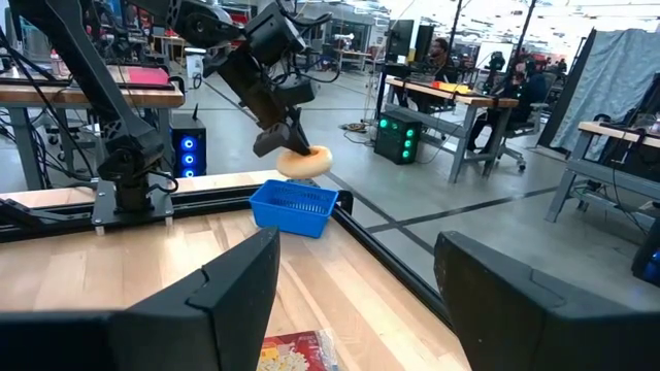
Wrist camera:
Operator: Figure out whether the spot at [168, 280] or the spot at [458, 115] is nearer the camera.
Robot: the spot at [168, 280]
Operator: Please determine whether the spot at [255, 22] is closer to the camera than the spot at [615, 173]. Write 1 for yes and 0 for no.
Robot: 1
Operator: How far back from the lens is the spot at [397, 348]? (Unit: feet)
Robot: 1.4 ft
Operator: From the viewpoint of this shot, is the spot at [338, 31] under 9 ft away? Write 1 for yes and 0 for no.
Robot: 0
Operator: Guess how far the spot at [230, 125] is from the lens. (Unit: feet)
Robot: 13.8 ft
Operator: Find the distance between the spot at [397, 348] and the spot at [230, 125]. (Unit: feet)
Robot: 13.5 ft
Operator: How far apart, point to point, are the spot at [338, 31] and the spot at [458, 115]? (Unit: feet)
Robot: 8.1 ft
